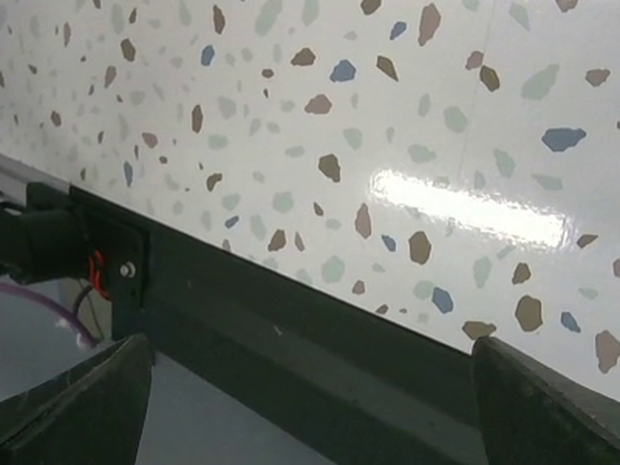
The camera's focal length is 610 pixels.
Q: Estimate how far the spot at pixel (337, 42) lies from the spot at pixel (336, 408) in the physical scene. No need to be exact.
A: 9 inches
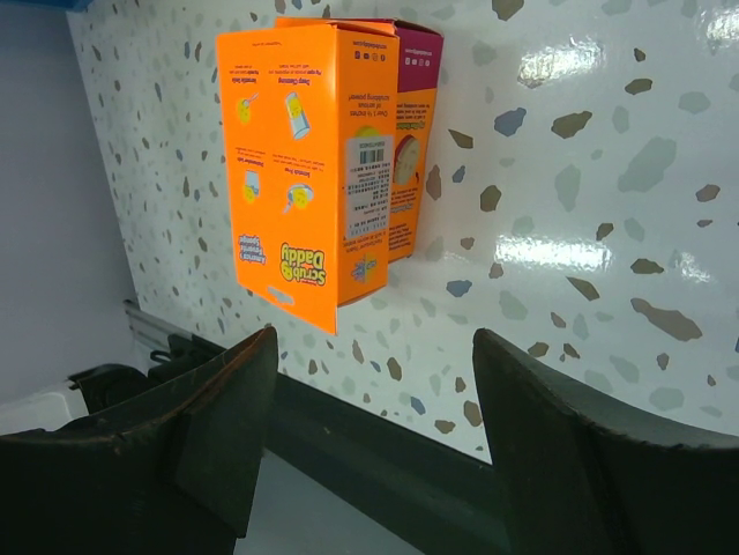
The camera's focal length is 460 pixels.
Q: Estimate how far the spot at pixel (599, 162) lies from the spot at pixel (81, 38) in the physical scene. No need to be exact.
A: 28 inches
